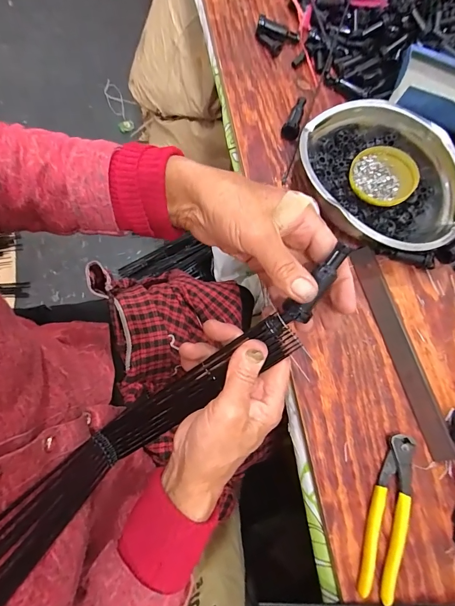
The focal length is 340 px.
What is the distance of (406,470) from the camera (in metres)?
0.386

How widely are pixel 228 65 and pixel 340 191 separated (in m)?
0.259

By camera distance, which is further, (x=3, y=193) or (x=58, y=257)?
(x=58, y=257)

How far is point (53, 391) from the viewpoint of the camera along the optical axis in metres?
0.325

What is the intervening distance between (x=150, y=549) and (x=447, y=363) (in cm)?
39.7

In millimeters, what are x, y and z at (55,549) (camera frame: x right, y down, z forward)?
(-111, 158, 221)

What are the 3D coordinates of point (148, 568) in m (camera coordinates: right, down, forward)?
(-0.058, 0.195, 0.253)

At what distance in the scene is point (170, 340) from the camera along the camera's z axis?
58.0 cm

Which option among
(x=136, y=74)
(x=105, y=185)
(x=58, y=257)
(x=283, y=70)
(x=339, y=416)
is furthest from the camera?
(x=58, y=257)

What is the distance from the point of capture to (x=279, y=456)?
120.8cm

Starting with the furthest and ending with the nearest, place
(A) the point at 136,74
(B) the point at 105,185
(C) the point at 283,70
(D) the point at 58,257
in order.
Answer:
(D) the point at 58,257 > (A) the point at 136,74 > (C) the point at 283,70 > (B) the point at 105,185

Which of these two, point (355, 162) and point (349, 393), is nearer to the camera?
point (349, 393)

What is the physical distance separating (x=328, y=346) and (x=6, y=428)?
0.334 meters

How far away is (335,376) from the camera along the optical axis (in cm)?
41.3

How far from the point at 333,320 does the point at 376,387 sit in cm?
19.1

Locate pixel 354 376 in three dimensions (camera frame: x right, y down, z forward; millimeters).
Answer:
(154, 89, 416)

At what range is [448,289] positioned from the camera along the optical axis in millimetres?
467

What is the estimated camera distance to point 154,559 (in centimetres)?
25.4

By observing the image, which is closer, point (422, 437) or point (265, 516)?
point (422, 437)

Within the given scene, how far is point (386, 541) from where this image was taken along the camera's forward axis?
0.376 metres

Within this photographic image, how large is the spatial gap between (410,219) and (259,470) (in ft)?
3.418

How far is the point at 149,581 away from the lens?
24.7 cm

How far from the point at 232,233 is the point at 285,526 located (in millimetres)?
1146
